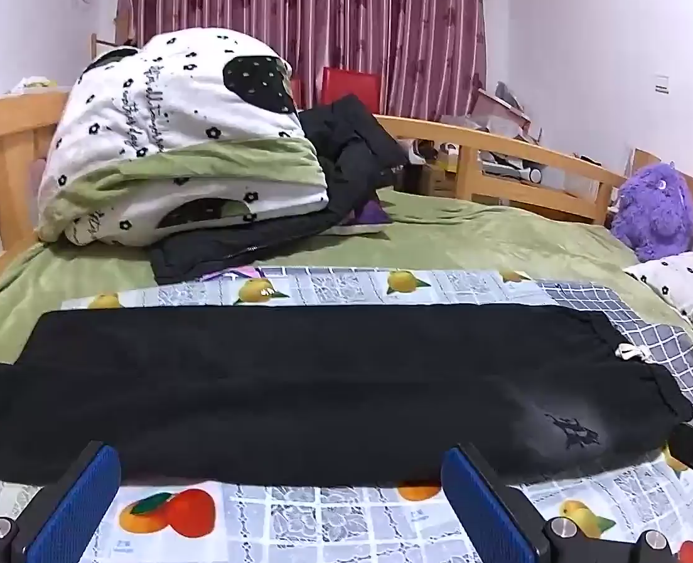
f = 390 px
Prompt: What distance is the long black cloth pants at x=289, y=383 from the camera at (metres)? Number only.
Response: 0.386

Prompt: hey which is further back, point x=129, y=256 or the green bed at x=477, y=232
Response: green bed at x=477, y=232

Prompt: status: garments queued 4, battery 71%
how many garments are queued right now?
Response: there are 4 garments queued.

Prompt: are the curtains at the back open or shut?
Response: shut

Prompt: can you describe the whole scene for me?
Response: a pair of black pants is laid out on a fruit-print sheet on top of a bed with a green cover. behind it there's a heaped white and green quilt and some dark clothing, with a fuzzy purple plush off to the right. two blue-padded gripper fingers poke in at the bottom, and pinkish-red curtains hang at the back.

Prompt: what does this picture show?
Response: a robot gripper's view of black pants spread over a fruit-patterned sheet on a bed in a bedroom.

